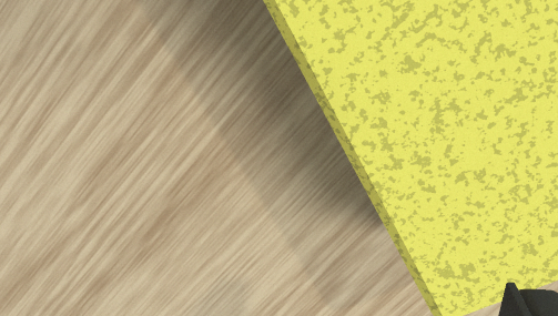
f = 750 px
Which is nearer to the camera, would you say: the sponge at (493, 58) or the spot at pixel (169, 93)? sponge at (493, 58)
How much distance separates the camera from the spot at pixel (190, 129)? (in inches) 6.7
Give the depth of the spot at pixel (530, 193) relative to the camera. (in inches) 5.7
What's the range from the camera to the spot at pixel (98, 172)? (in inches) 6.9
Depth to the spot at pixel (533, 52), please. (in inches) 5.1
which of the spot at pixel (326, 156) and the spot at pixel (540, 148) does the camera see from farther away spot at pixel (326, 156)
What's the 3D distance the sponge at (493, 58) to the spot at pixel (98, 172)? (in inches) 3.7
